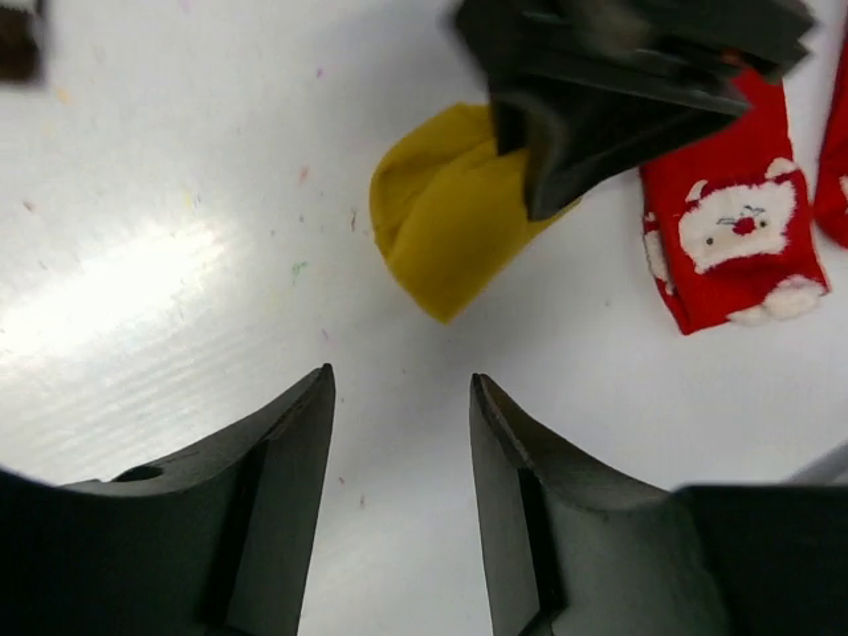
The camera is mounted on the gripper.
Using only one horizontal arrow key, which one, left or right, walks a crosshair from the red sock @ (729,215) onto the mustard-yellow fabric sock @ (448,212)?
left
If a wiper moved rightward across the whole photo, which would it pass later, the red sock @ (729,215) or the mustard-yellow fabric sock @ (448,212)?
the red sock
